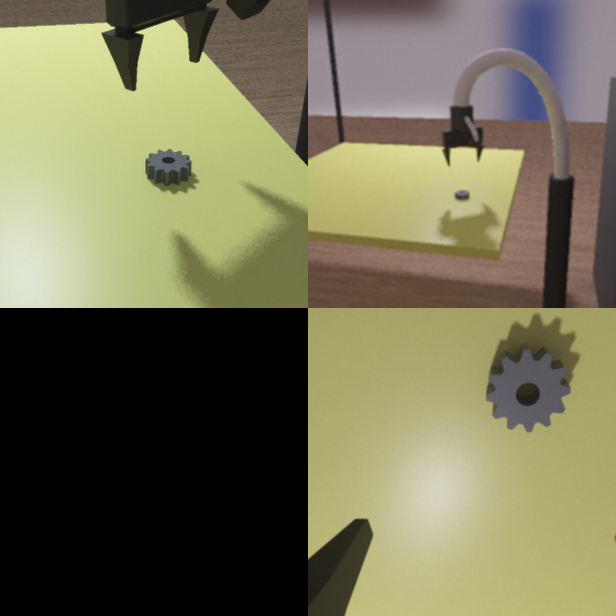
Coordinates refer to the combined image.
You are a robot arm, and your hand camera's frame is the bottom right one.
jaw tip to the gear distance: 94 millimeters
